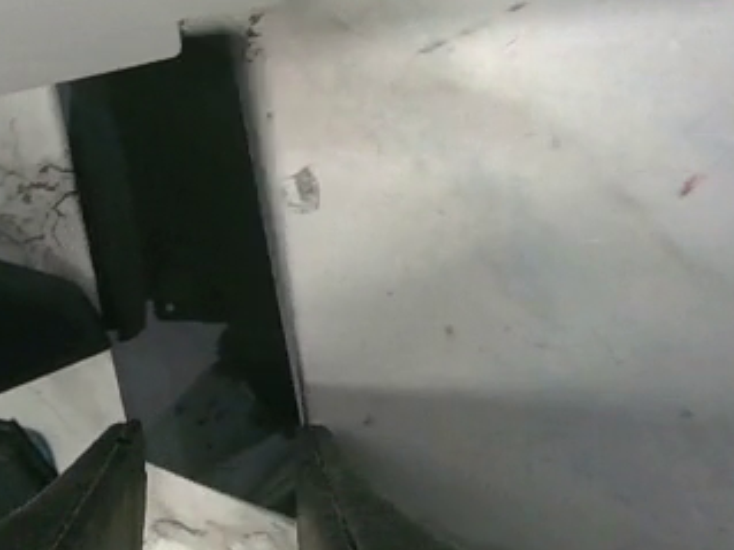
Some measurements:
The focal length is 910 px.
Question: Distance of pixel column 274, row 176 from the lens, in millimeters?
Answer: 137 mm.

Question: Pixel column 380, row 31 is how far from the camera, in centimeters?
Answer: 11.8 cm.

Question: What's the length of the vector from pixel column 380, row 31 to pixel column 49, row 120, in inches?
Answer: 3.2 in.

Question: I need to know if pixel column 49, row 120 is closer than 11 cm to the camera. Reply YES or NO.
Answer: NO.

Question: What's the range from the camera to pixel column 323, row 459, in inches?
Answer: 4.9 in.

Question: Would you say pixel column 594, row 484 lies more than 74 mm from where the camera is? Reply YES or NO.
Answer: YES.

